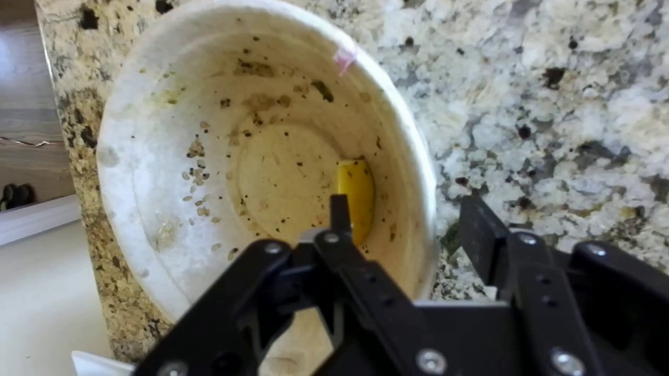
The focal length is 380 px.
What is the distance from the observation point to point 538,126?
19.2 cm

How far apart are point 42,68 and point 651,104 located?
7.656ft

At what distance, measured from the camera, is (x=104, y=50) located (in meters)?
0.296

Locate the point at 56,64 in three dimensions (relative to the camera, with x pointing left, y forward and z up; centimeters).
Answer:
(23.6, 32.3, 10.5)

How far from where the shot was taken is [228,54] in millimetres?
187

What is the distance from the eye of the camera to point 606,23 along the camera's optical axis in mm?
171

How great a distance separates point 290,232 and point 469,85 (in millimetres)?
142

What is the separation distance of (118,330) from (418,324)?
409 millimetres

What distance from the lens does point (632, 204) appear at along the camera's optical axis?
0.185m

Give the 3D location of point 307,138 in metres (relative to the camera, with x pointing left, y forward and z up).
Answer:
(0.018, 0.232, 0.031)

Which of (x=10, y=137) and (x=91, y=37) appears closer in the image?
(x=91, y=37)

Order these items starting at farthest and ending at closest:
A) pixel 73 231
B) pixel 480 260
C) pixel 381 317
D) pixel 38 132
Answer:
pixel 38 132, pixel 73 231, pixel 480 260, pixel 381 317

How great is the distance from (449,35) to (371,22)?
0.142 feet

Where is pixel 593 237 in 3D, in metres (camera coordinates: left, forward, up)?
(-0.131, 0.195, -0.025)

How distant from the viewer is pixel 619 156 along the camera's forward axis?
182mm

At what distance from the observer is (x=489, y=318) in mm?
91

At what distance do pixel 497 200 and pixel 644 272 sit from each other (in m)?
0.104

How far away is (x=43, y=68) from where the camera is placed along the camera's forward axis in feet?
6.008

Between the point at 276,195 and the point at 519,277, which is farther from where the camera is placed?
the point at 276,195

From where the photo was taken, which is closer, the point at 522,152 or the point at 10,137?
the point at 522,152

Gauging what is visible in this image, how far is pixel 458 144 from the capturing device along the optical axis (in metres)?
0.210

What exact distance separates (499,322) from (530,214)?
133 mm

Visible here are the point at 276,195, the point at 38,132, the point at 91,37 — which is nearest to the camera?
the point at 276,195
